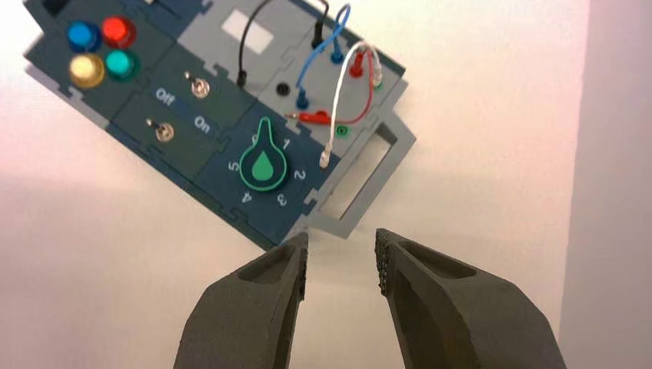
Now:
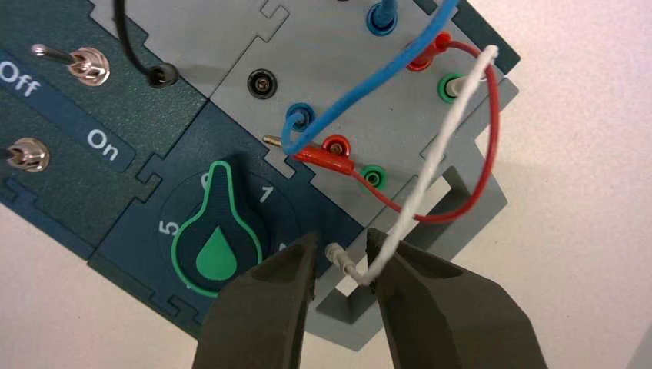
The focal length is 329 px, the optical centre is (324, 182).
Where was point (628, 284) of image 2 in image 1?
[539, 224]
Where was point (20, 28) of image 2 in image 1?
[170, 74]
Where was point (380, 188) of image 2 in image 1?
[346, 136]
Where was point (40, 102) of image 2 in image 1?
[173, 106]
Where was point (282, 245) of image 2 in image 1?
[296, 172]
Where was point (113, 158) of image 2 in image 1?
[206, 131]
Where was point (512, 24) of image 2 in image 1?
[418, 70]
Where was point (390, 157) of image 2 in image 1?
[350, 120]
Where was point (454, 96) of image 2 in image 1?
[377, 87]
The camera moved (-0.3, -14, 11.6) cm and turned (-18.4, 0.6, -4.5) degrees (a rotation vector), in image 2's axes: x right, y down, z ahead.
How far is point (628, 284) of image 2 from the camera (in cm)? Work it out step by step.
Same point in image 1: (539, 224)
Lens distortion: small
Corrected for the turn = (539, 224) rotated by (18.4, -0.6, 4.5) degrees = (535, 134)
Shift in y = 134 − 284 = -150 px
Pixels from centre = 134 − 182 = -48 px
Depth = (focal length × move down − pixels from centre × move ahead) / shift = (329 × (-14) − (-48) × 11.6) / (-150) = (-4606 − (-556.8)) / (-150) = -4049.2 / (-150) = 27.0 cm
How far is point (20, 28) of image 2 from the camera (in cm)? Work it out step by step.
Same point in image 1: (170, 74)
Lens distortion: small
Corrected for the turn = (170, 74) rotated by (18.4, -0.6, 4.5) degrees = (151, -79)
Shift in x = 151 − 20 = 131 px
Pixels from centre = 151 − 324 = -173 px
Depth = (focal length × move right − pixels from centre × move ahead) / shift = (329 × (-0.3) − (-173) × 11.6) / 131 = (-98.7 − (-2006.8)) / 131 = 1908.1 / 131 = 14.6 cm
